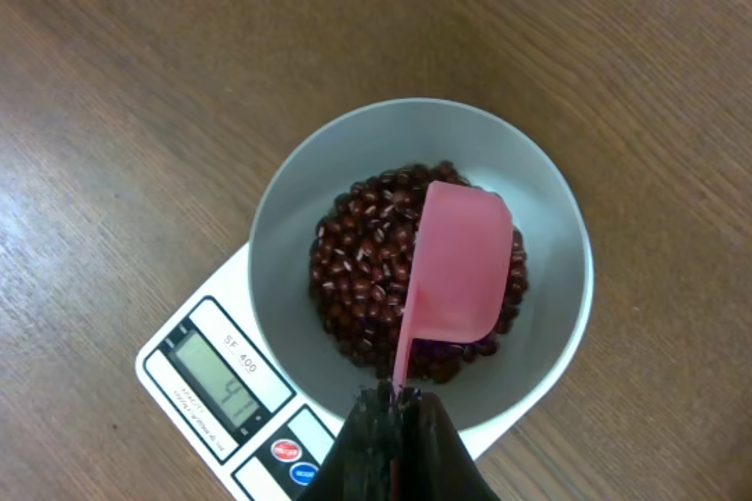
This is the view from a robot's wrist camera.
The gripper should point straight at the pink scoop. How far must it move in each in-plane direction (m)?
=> 0.014 m right / 0.027 m up
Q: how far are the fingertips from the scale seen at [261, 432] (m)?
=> 0.156 m
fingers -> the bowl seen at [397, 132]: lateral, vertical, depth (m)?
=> 0.004 m left / 0.039 m up / 0.111 m forward
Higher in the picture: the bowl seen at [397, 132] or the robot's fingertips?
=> the bowl seen at [397, 132]
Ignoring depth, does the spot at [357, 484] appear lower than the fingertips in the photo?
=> yes
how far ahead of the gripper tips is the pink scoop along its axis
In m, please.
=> 0.033 m
